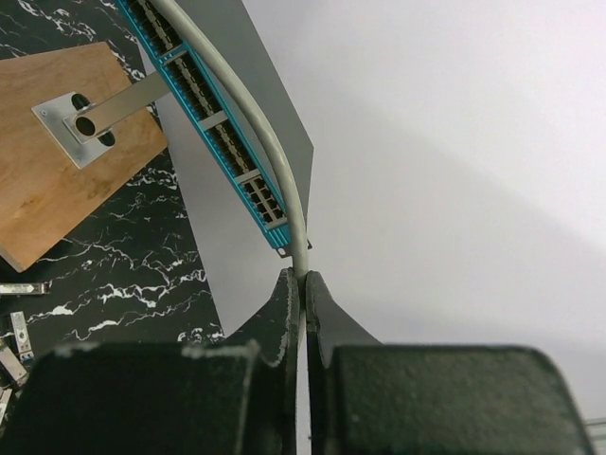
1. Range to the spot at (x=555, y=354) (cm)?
62.9
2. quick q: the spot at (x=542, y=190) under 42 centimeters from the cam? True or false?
false
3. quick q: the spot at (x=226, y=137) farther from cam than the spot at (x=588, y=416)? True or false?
false
